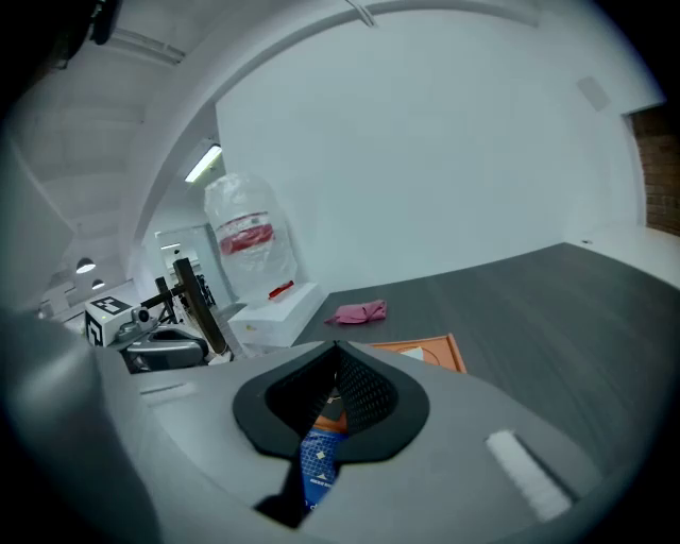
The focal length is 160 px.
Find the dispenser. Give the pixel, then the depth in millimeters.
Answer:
(279,307), 497 millimeters

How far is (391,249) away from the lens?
0.59m

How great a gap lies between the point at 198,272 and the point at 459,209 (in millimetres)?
5007

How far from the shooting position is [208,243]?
315.0 cm

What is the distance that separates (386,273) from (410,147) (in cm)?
48.2

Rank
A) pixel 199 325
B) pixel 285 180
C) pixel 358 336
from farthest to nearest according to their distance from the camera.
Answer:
pixel 199 325
pixel 285 180
pixel 358 336

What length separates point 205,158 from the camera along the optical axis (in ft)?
5.88

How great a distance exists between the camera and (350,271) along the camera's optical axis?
0.67m

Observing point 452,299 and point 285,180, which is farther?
point 285,180

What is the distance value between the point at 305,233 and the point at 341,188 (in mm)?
236

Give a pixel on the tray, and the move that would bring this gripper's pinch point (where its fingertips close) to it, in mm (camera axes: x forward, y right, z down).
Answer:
(440, 350), offset (85, 151, 69)

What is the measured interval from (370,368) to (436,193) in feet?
1.98

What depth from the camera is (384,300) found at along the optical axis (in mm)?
529

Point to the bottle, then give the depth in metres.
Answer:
[245,245], 0.442 metres

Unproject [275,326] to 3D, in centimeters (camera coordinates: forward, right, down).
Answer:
(43.4, -18.7, 18.2)

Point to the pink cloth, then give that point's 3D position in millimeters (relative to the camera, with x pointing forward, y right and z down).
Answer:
(359, 313), at (459, 59, 146)

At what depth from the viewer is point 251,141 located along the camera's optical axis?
1.982 feet

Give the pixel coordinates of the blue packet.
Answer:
(316, 468)

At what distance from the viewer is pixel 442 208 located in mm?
495

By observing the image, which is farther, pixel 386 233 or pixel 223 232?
pixel 386 233

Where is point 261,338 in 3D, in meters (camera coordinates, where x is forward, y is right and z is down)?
(0.470, -0.256, 0.243)

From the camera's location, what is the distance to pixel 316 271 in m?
0.71
